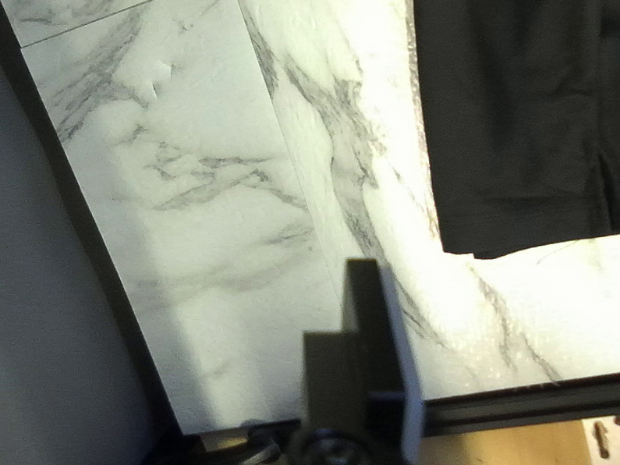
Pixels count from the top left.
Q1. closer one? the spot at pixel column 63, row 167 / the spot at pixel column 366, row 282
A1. spot at pixel column 366, row 282

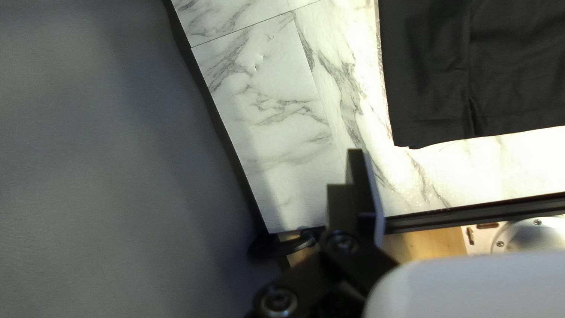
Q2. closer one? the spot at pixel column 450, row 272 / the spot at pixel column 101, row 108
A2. spot at pixel column 450, row 272

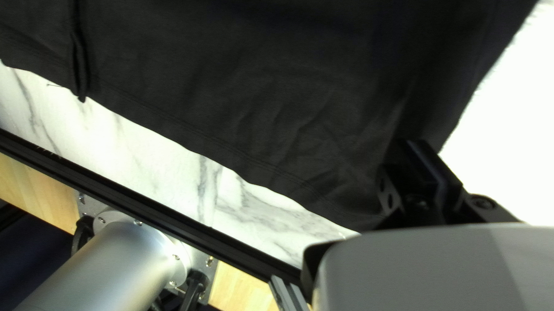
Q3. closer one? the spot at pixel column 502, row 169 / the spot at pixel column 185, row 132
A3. spot at pixel column 502, row 169

